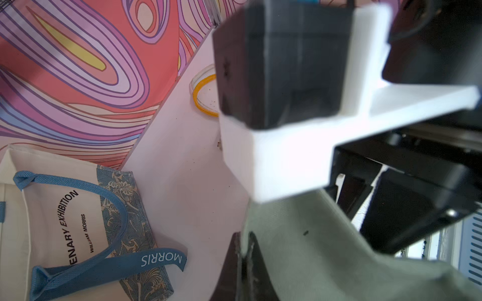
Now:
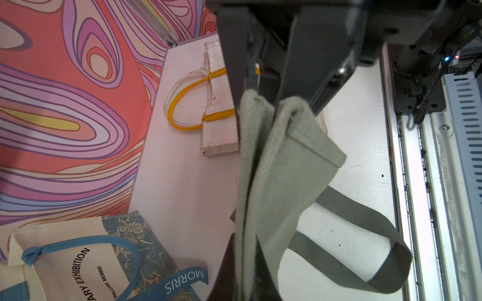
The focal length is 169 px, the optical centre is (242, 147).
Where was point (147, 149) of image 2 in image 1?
[159, 115]
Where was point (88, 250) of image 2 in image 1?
[76, 194]
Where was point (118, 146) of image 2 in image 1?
[134, 102]
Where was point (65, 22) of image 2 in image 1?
out of view
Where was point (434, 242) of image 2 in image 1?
out of view
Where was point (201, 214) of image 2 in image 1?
[196, 200]
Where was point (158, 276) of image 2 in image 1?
[135, 245]
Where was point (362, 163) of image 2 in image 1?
hidden
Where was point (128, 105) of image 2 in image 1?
[157, 66]
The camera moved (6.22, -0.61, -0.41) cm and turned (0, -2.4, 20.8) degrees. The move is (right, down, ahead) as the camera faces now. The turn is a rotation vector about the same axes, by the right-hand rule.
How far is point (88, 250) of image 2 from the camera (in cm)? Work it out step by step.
Match in image 1: (76, 194)
Lens distortion: small, but non-square pixels can throw off triangulation
Depth by eye ~ 37.1 cm
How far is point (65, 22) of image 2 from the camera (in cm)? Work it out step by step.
Match in image 1: out of view, so can't triangulate
Depth by eye ~ 45.5 cm
